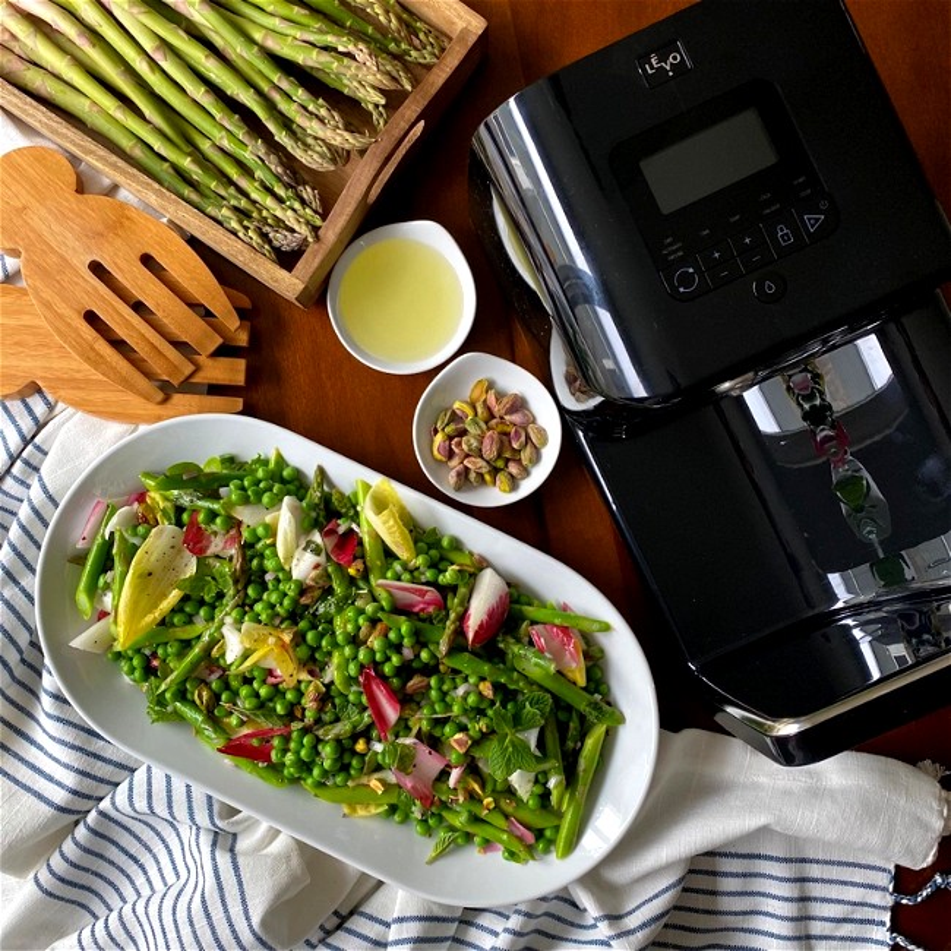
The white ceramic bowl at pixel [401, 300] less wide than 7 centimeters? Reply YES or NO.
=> NO
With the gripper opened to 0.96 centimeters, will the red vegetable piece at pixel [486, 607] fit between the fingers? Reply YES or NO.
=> NO
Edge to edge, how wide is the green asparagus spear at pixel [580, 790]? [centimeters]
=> 1.1 centimeters
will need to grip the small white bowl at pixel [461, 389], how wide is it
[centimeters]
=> 8.9 centimeters
